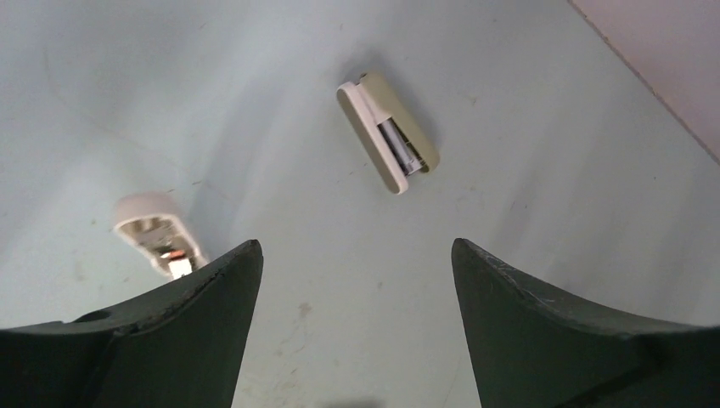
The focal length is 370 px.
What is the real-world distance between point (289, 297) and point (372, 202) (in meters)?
0.110

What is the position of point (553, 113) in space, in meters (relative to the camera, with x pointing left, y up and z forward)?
(-0.211, 0.101, 0.402)

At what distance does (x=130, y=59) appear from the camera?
27.6 cm

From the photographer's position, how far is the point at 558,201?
40.1 centimetres

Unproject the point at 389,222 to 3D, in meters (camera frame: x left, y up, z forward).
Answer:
(-0.025, -0.016, 0.338)

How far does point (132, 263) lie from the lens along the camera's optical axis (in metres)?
0.273

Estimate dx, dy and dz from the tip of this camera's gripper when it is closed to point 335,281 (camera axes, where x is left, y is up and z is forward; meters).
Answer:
(0.021, -0.050, 0.172)

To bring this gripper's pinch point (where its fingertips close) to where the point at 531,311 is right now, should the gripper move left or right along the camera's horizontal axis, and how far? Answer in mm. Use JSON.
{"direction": "right", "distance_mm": 41}

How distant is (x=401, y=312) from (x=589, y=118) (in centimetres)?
31.2

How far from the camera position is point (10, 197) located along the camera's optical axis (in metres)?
0.251

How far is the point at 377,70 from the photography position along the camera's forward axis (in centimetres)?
33.8

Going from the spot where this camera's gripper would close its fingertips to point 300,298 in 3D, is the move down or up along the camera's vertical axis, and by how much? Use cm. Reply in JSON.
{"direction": "down", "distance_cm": 6.2}

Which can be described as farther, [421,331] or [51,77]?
[421,331]

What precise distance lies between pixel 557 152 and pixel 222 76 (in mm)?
351

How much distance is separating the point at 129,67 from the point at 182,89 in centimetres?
4.0

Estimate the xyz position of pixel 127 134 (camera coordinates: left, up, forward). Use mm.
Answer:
(178, 53, 274)

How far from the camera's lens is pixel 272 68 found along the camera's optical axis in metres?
0.309

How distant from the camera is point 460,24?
368 mm

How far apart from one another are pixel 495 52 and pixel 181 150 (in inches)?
12.57

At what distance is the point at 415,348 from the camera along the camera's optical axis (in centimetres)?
34.3

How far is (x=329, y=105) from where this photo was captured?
1.060ft

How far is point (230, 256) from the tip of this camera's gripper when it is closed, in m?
0.050

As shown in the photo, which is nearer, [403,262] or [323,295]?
[323,295]

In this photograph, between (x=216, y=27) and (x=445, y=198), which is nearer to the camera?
(x=216, y=27)

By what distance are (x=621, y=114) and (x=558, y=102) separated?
0.098 metres
